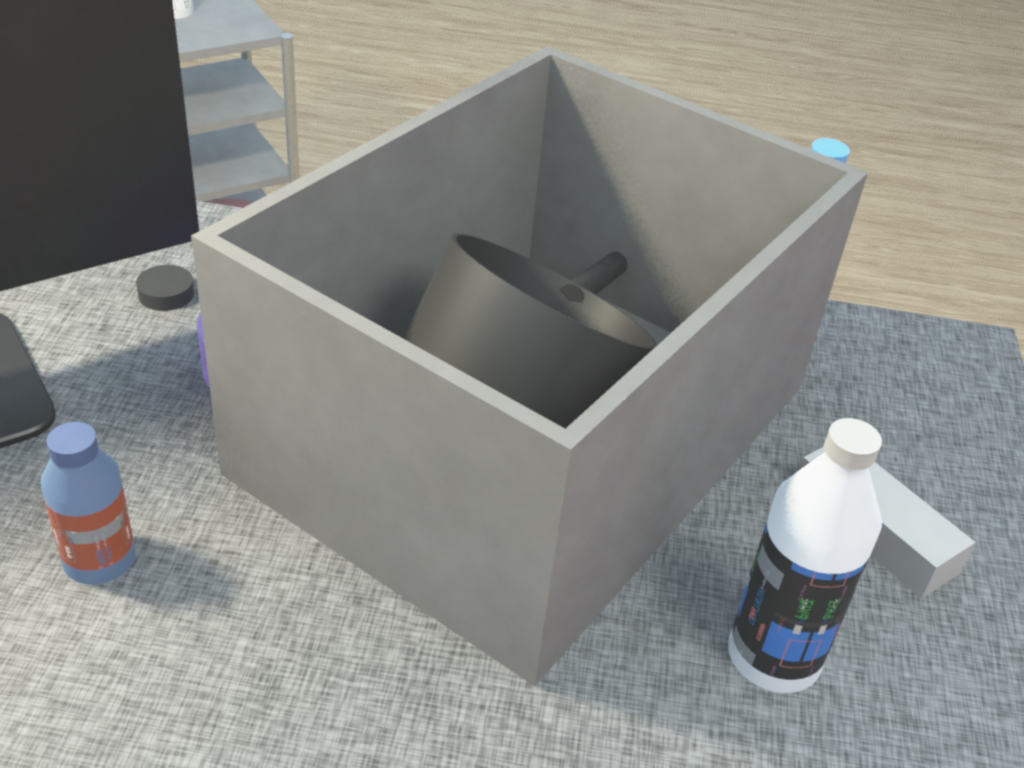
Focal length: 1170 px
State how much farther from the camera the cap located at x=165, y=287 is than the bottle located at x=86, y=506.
about 28.3 centimeters
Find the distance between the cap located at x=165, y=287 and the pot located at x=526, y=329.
about 41.9 centimeters
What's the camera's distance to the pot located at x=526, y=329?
about 78.1 centimeters
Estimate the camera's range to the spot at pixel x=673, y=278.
about 104.1 centimeters
